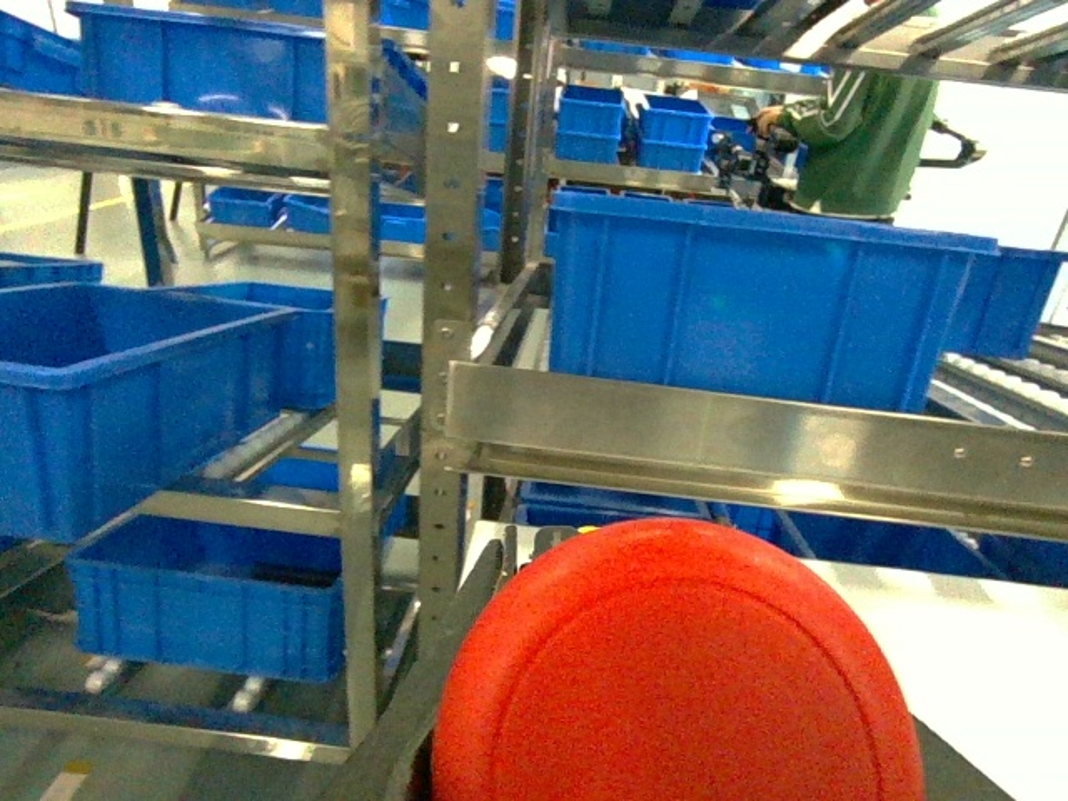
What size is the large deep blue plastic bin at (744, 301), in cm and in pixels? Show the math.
Real size ~ 32.3 cm
Endpoints: (555, 279), (946, 325)
Size in the image = sqrt((946 - 555)**2 + (325 - 279)**2) = 394 px
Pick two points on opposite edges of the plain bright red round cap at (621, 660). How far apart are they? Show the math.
Real size ~ 4.3 cm
Endpoints: (456, 660), (885, 660)
Size in the image = 885 - 456 = 429 px
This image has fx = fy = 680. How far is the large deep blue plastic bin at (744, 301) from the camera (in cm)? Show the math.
Depth = focal length * real size / size in the image = 680 * 32.3 / 394 = 55.7 cm
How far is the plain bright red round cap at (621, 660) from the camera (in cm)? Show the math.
Depth = focal length * real size / size in the image = 680 * 4.3 / 429 = 6.8 cm
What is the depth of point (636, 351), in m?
0.57
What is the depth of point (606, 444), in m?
0.57
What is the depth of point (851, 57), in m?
1.26
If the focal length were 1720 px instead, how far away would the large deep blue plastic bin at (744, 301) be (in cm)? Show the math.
Depth = focal length * real size / size in the image = 1720 * 32.3 / 394 = 141.0 cm
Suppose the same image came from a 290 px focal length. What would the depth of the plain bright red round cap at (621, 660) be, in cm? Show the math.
Depth = focal length * real size / size in the image = 290 * 4.3 / 429 = 2.9 cm
